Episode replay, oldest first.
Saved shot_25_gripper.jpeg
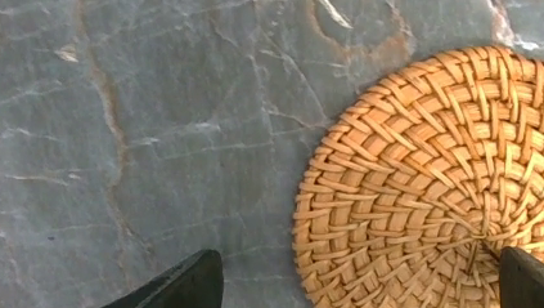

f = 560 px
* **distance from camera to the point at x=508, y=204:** 13.8 cm
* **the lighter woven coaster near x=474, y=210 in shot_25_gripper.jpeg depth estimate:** 14.1 cm
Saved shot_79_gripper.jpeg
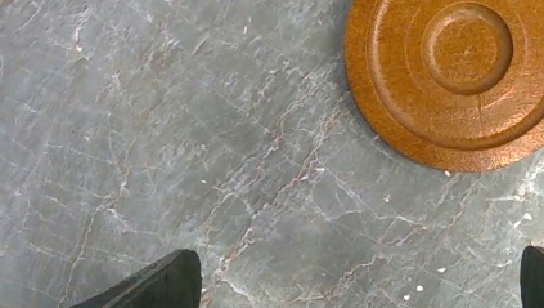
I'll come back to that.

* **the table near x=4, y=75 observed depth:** 28.3 cm
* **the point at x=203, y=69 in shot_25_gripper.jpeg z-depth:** 14.0 cm
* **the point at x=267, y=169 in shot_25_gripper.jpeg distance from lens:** 14.7 cm
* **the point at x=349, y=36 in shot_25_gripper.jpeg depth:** 13.4 cm
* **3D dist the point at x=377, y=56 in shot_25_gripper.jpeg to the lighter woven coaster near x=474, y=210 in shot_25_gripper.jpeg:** 4.8 cm
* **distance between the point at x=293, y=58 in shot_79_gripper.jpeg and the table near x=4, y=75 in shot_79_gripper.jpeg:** 13.4 cm
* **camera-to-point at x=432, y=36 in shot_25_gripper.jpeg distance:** 13.2 cm
